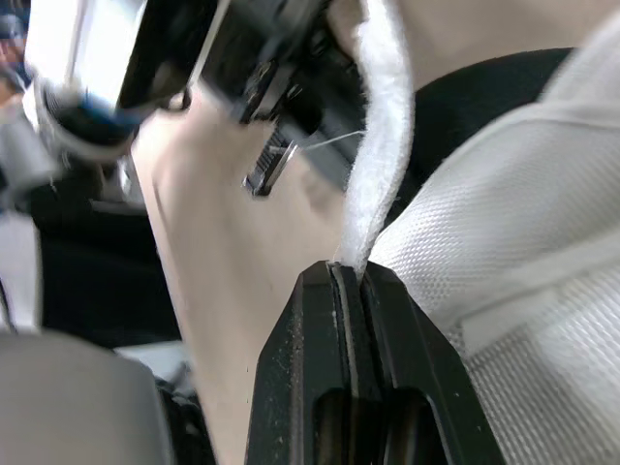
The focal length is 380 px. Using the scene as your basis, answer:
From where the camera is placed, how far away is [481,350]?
0.275 ft

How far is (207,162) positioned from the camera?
0.279 meters

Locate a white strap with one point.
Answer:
(379, 145)

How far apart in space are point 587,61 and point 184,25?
0.367ft

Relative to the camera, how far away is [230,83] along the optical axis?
13.6cm

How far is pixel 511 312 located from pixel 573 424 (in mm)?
23

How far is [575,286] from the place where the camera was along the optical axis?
77 mm

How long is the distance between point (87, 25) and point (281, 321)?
0.292 feet

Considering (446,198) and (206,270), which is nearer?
(446,198)

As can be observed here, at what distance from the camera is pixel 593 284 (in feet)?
0.245

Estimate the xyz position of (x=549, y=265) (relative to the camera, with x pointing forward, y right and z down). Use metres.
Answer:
(0.083, 0.053, 0.007)

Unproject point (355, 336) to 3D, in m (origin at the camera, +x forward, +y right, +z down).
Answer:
(0.064, 0.007, 0.017)

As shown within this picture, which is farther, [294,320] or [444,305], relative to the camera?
[444,305]

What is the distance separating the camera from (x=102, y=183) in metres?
0.284

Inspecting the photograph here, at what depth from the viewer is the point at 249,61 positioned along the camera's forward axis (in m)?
0.130

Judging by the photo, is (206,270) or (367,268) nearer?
(367,268)

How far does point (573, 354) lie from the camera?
0.240ft
